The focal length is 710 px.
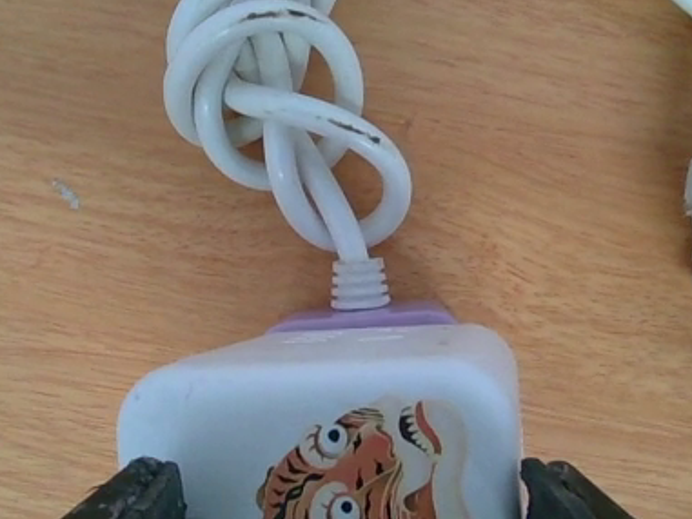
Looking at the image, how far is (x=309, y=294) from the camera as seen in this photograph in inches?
7.34

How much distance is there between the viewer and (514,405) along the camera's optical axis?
9.1 centimetres

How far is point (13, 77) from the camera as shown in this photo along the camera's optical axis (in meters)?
0.188

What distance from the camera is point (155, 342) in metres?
0.187

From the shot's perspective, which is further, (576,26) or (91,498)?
(576,26)

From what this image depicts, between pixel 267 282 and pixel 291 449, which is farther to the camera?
pixel 267 282

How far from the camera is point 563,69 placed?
0.609ft

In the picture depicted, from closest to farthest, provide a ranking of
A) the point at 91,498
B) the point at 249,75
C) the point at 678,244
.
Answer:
the point at 91,498
the point at 249,75
the point at 678,244

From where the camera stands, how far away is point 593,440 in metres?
0.185

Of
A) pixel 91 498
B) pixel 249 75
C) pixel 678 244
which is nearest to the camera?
pixel 91 498

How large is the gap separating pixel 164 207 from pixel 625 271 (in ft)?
0.401

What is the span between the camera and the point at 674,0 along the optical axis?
0.562 feet

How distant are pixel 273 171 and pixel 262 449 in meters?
0.086

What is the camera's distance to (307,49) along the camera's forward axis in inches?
6.46

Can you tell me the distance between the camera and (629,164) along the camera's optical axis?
18.5 cm

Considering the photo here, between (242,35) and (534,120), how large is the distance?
8.0 cm

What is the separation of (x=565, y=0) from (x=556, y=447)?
0.385 feet

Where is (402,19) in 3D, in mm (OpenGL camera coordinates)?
(15, 64, -186)

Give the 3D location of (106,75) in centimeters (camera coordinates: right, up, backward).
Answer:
(-6.4, 4.9, -18.8)

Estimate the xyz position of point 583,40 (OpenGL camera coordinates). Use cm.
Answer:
(6.3, 5.8, -18.5)

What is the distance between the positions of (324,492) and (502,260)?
109 mm

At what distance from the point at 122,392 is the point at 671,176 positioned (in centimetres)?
15.5

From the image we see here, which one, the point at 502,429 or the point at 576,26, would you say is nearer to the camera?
the point at 502,429
